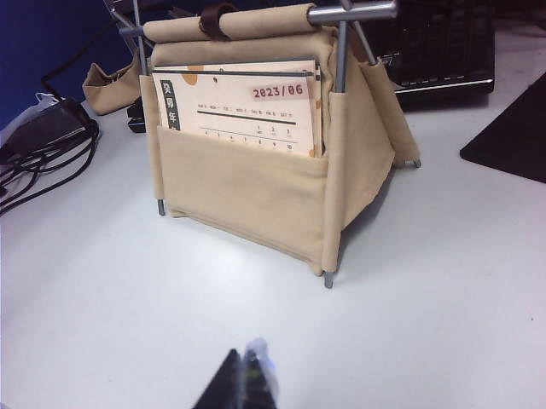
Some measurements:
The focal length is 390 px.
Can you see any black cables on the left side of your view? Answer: Yes, there are black cables bundled on the left.
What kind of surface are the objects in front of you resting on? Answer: A white tabletop
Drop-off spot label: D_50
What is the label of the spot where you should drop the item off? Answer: D_50
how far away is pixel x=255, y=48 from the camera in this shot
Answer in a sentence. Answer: From the viewpoint of this photo, pixel x=255, y=48 is 23.4 centimetres away.
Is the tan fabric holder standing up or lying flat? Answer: The tan fabric holder is standing upright on its metal rods.
